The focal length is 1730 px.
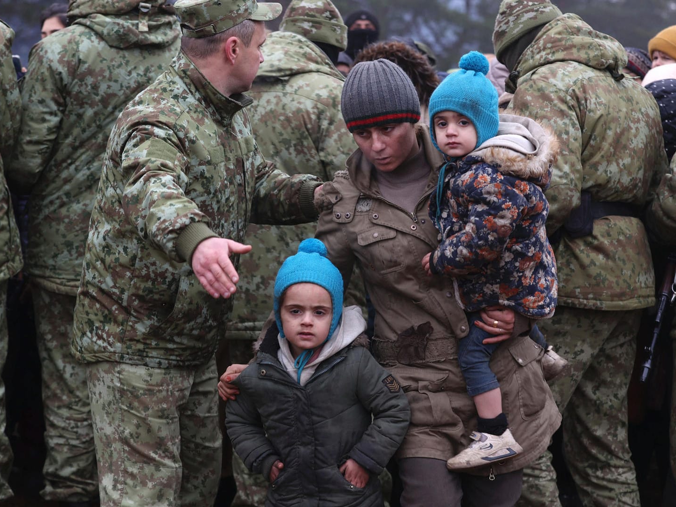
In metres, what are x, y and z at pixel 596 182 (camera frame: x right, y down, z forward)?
(1.14, -0.31, 7.59)

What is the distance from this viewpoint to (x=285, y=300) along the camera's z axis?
576 centimetres

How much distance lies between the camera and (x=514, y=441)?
5.62m

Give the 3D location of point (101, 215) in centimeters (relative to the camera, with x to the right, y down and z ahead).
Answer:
(-82, -13, 602)

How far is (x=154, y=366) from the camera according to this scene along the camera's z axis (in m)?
6.06

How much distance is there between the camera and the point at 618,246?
769 cm

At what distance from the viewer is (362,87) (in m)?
5.62

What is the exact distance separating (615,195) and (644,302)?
503 mm

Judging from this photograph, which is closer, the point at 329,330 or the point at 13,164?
the point at 329,330

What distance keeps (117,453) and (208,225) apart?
1.14m

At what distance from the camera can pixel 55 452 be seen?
8574mm

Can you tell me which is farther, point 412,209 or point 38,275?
point 38,275

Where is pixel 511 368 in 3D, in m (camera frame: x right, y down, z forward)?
(0.59, 0.39, 5.84)

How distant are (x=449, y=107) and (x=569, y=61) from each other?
244 centimetres

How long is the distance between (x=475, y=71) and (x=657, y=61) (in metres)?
6.75

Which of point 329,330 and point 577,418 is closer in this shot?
point 329,330

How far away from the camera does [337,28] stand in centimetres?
950

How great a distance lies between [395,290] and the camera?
5849 millimetres

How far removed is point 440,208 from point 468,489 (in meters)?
0.96

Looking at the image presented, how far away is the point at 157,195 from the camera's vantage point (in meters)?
4.94

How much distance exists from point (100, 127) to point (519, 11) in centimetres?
210
